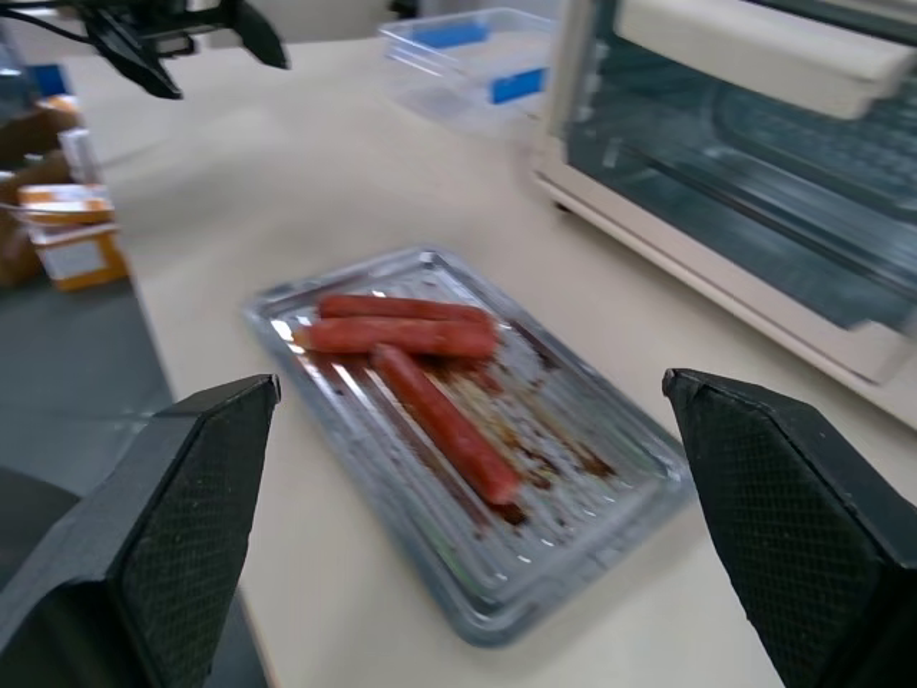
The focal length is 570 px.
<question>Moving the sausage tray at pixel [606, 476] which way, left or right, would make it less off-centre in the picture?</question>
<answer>Left.</answer>
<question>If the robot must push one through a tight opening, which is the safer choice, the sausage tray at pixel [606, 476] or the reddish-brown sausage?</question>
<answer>The reddish-brown sausage.</answer>
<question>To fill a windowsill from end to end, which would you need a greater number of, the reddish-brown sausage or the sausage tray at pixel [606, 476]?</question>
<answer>The reddish-brown sausage.</answer>
